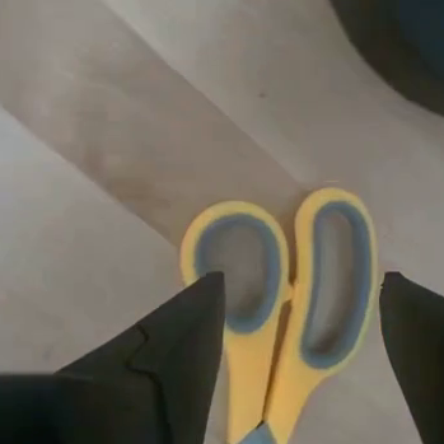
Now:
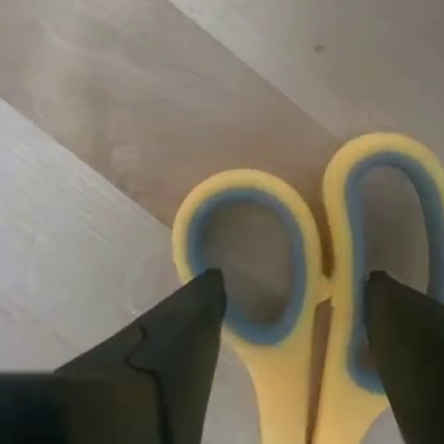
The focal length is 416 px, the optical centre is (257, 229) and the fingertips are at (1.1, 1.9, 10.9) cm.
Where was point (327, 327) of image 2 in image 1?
[286, 321]
